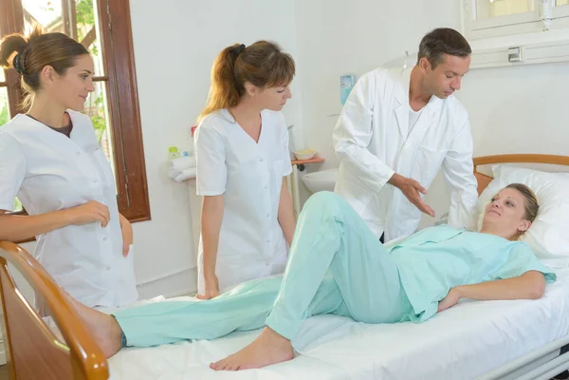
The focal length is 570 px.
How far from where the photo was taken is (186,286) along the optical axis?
3572 millimetres

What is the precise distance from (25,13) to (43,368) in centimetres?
217

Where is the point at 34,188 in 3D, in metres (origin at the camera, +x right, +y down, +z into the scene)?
(-0.70, 0.00, 1.61)

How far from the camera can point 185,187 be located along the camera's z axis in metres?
3.44

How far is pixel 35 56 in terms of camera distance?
63.7 inches

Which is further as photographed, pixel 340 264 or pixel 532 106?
pixel 532 106

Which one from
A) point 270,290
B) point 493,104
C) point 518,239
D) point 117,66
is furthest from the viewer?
point 117,66

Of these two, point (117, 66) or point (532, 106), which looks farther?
point (117, 66)

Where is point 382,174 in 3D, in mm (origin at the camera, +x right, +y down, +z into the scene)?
(366, -58, 2131)

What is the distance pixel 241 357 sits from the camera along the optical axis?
4.56 ft

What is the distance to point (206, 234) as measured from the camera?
187cm

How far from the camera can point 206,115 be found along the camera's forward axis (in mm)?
1905

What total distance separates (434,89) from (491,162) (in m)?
0.64

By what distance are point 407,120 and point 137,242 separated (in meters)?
1.80

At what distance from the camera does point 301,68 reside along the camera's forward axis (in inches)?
150

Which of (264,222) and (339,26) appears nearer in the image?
(264,222)

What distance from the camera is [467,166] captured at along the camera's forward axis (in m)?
2.27

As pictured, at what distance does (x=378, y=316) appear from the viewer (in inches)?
64.1

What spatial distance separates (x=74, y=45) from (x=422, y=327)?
128 centimetres

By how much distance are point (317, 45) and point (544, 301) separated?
7.73 ft

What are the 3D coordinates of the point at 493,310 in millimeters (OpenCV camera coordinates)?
(604, 347, 1650)

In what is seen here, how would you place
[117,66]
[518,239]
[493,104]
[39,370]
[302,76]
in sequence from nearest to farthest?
[39,370]
[518,239]
[493,104]
[117,66]
[302,76]

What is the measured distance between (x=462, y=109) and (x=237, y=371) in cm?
147
